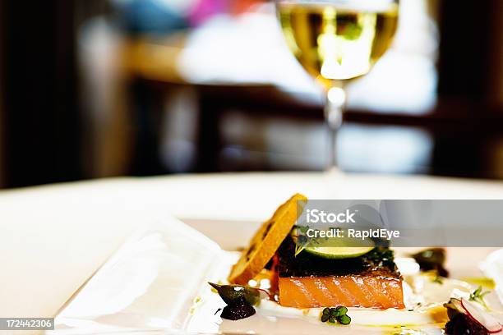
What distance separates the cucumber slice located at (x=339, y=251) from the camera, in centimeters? 56.7 cm
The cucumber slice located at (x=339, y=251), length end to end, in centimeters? 3.8 cm
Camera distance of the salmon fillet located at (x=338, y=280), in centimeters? 57.0 cm
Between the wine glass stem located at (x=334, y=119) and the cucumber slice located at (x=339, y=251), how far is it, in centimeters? 24.8 cm
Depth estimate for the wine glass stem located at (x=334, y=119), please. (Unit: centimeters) 79.9 cm
